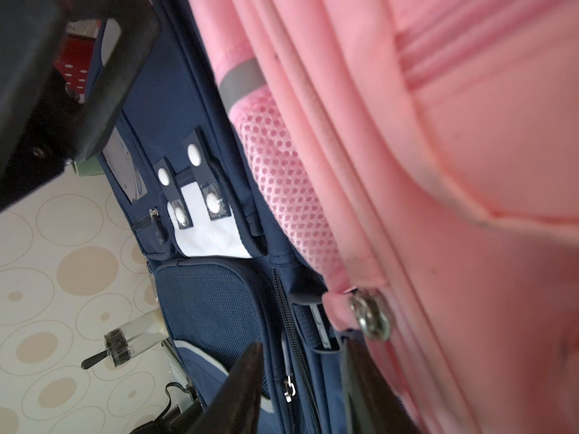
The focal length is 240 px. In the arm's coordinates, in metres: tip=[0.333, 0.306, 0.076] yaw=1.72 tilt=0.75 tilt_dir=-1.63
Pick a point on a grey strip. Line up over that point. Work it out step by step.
Grey strip: pixel (243, 79)
Going straight down, the gripper lands at: (350, 312)
Gap right in the image ≈ -0.021 m
Gap up in the image ≈ 0.092 m
Image right, in the arm's axes = (cos(yaw), sin(yaw)) = (cos(1.72), sin(1.72)) = (-0.149, 0.989)
Image up, in the arm's axes = (-sin(yaw), cos(yaw)) = (-0.989, -0.149)
Move = gap right × image right + gap up × image up = -0.021 × (-0.149, 0.989) + 0.092 × (-0.989, -0.149) = (-0.088, -0.034) m
Target = tip + move = (0.333, 0.306) + (-0.088, -0.034) = (0.245, 0.272) m
Distance to move = √((-0.088)² + (-0.034)²) = 0.094 m
Lined up before the move (within 0.02 m)? 0.094 ≥ 0.02, so no
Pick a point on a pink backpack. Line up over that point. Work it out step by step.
Pink backpack: pixel (465, 85)
Going straight down, the gripper lands at: (350, 312)
Gap right in the image ≈ 0.037 m
Gap up in the image ≈ 0.086 m
Image right, in the arm's axes = (cos(yaw), sin(yaw)) = (cos(1.72), sin(1.72)) = (-0.149, 0.989)
Image up, in the arm's axes = (-sin(yaw), cos(yaw)) = (-0.989, -0.149)
Move = gap right × image right + gap up × image up = 0.037 × (-0.149, 0.989) + 0.086 × (-0.989, -0.149) = (-0.091, 0.024) m
Target = tip + move = (0.333, 0.306) + (-0.091, 0.024) = (0.242, 0.330) m
Distance to move = √((-0.091)² + 0.024²) = 0.094 m
Lined up before the move (within 0.02 m)? 0.094 ≥ 0.02, so no
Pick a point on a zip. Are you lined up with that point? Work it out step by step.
Zip: pixel (284, 308)
Going straight down, the gripper lands at: (350, 312)
Gap right in the image ≈ -0.046 m
Gap up in the image ≈ -0.020 m
Image right, in the arm's axes = (cos(yaw), sin(yaw)) = (cos(1.72), sin(1.72)) = (-0.149, 0.989)
Image up, in the arm's axes = (-sin(yaw), cos(yaw)) = (-0.989, -0.149)
Move = gap right × image right + gap up × image up = -0.046 × (-0.149, 0.989) + (-0.020) × (-0.989, -0.149) = (0.027, -0.043) m
Target = tip + move = (0.333, 0.306) + (0.027, -0.043) = (0.360, 0.263) m
Distance to move = √(0.027² + (-0.043)²) = 0.051 m
Lined up (within 0.02 m)? 0.051 ≥ 0.02, so no
